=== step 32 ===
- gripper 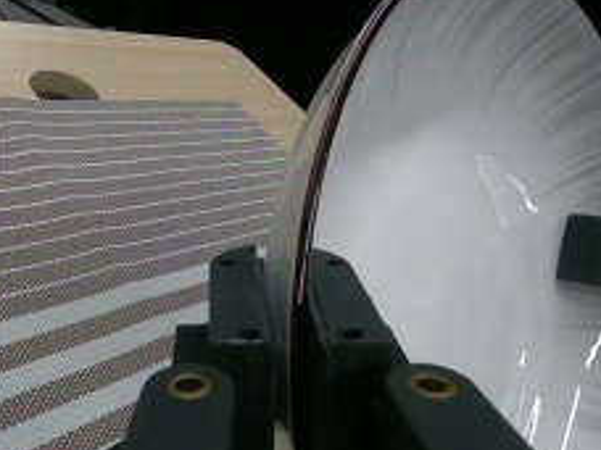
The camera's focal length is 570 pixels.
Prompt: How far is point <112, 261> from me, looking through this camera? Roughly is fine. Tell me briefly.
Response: Depth: 0.29 meters.

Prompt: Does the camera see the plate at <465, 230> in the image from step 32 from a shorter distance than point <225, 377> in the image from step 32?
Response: no

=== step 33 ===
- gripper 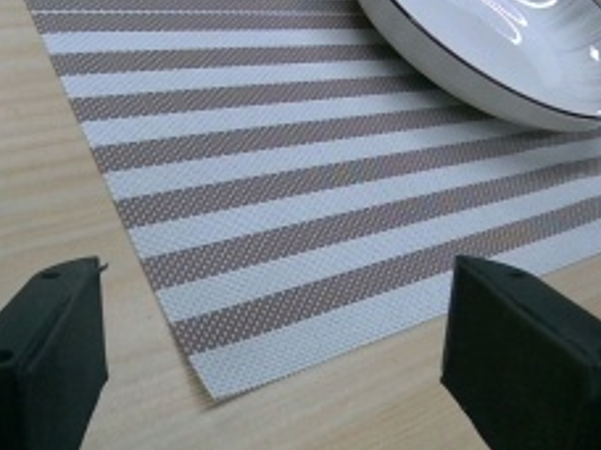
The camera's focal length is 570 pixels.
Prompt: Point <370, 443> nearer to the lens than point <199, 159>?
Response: yes

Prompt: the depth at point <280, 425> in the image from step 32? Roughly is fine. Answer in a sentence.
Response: It's roughly 0.08 meters from the lens.

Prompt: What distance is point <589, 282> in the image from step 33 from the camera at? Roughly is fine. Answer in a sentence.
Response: The camera is 0.26 meters from point <589, 282> in the image from step 33.

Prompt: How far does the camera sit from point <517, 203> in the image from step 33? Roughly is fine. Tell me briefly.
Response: Roughly 0.27 meters from the viewpoint.

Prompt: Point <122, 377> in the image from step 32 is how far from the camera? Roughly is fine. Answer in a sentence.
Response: I'd estimate 0.24 meters.

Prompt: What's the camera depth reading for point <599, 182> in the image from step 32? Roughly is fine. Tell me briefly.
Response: Approximately 0.22 meters.

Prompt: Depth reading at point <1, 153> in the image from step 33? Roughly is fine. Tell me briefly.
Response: Estimated at 0.17 meters.

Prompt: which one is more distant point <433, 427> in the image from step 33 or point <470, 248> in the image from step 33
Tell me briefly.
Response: Farther: point <470, 248> in the image from step 33

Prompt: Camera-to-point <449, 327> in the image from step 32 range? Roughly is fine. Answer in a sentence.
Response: It's roughly 0.19 meters from the lens.

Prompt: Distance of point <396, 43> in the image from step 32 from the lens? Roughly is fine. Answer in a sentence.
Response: It's 0.14 meters away.

